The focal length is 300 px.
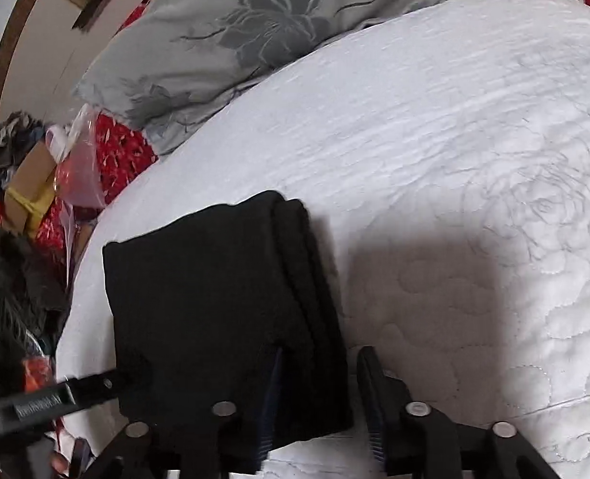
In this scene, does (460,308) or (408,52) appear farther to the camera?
(408,52)

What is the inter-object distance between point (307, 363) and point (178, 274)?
10.8cm

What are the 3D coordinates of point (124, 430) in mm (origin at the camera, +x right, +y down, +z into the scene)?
(-50, 51, 60)

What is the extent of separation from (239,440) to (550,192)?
0.157 m

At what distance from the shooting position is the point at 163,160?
0.528 metres

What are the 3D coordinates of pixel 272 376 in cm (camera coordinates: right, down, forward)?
(-0.8, 4.7, 9.3)

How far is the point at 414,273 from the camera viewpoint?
12.4cm

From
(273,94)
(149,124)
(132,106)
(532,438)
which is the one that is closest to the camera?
(532,438)

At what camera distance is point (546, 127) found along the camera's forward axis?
0.108 m

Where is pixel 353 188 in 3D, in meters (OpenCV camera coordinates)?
(0.035, -0.031, 0.171)

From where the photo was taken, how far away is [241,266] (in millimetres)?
155

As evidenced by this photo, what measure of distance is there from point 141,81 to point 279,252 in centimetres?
44.1

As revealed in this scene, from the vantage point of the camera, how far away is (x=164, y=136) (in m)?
0.501

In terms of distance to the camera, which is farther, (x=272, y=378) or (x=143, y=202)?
(x=143, y=202)

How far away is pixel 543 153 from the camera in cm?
10.5

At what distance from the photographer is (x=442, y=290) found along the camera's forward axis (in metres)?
0.112

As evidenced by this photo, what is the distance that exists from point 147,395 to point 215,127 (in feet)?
1.171

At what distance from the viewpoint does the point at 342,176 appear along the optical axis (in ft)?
0.594

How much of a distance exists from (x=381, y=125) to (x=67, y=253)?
902 millimetres

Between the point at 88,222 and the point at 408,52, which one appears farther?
the point at 88,222

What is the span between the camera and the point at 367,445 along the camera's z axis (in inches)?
3.90

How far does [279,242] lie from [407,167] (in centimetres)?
8.2

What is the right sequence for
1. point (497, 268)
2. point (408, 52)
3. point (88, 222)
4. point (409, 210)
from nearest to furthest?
point (497, 268) → point (409, 210) → point (408, 52) → point (88, 222)
